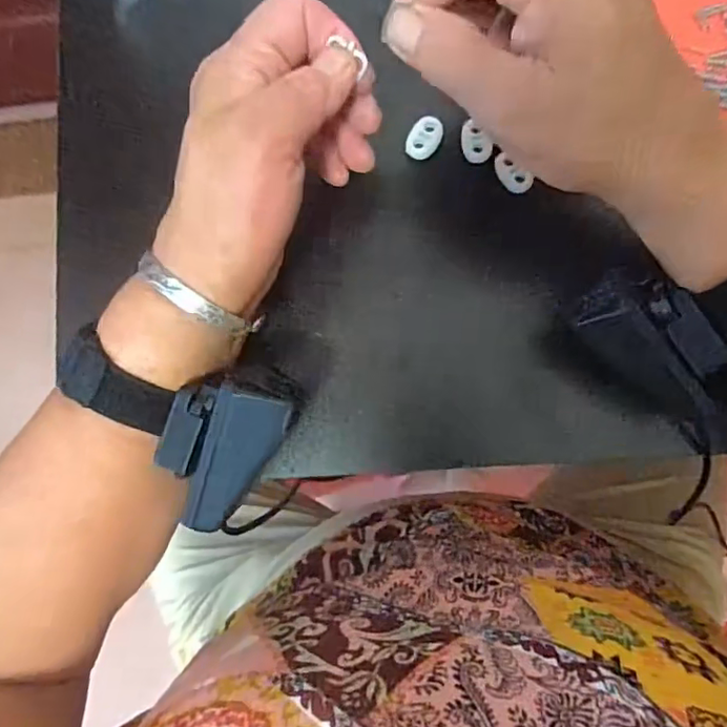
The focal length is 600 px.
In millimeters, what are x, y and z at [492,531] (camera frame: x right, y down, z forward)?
(80, 104, 370)

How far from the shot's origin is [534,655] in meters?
0.223

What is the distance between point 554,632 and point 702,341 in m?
0.128

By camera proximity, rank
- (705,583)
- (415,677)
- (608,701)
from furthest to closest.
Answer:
(705,583)
(415,677)
(608,701)

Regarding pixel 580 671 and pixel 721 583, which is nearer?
pixel 580 671

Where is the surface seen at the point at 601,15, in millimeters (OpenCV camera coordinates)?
(75, -109, 186)

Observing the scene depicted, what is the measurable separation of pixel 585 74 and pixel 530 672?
0.683ft

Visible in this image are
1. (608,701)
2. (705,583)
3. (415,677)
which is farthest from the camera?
(705,583)

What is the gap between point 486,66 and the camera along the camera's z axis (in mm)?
206

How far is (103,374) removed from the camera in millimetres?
237

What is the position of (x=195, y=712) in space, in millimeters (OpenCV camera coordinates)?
(-61, 128, 222)

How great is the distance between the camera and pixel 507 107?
207 mm

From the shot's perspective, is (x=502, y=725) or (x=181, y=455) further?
(x=181, y=455)

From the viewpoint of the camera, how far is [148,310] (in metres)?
0.233

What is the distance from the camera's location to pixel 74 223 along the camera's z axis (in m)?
0.327

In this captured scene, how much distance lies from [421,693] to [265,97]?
22.1cm

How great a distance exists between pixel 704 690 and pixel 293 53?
0.901 feet

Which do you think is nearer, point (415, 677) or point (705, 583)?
point (415, 677)

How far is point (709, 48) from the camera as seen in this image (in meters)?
0.294

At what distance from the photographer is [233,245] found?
0.712 feet

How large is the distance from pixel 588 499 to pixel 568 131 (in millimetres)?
404

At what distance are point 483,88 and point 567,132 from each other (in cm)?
3.3

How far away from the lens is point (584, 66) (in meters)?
0.193
